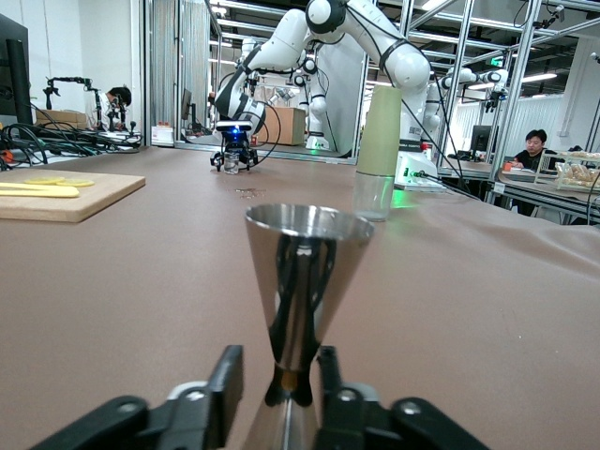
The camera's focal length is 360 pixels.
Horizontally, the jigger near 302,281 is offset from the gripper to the right.
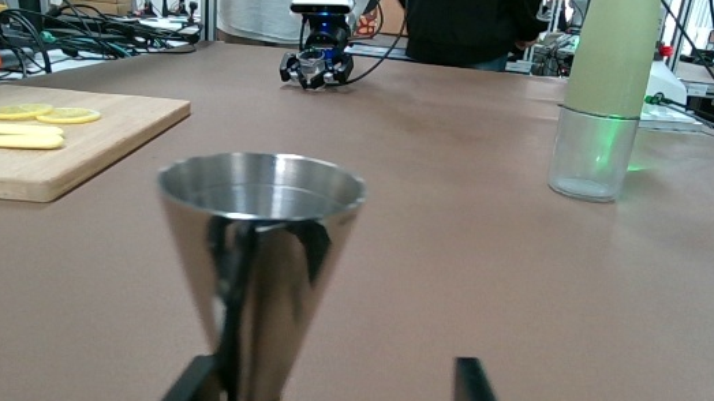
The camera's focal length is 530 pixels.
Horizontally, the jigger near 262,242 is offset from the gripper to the left.
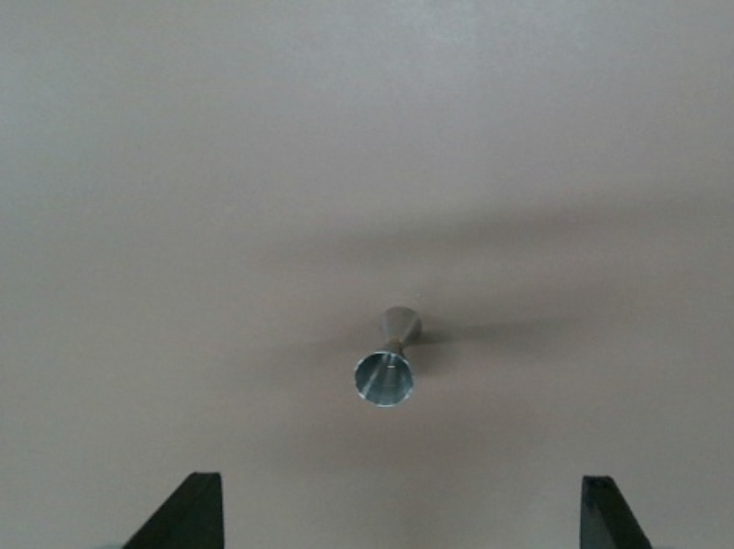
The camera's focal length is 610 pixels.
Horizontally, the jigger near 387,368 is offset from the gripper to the left.
